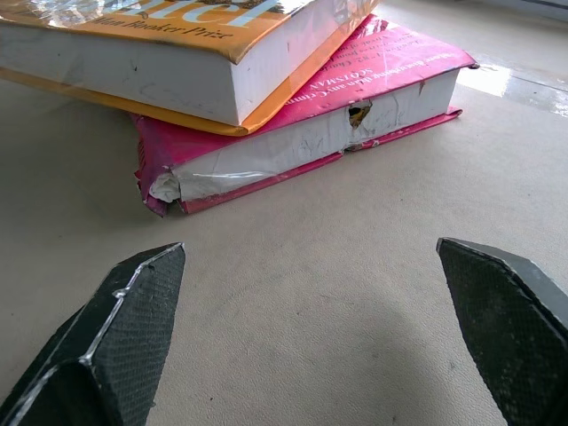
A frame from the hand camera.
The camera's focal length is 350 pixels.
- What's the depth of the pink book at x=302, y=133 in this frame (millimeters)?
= 146
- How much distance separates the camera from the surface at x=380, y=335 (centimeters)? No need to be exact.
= 10
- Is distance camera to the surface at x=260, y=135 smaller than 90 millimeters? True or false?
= false
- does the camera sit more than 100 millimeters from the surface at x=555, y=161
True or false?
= true
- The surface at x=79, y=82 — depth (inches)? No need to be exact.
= 6
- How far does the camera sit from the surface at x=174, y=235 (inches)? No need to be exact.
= 5
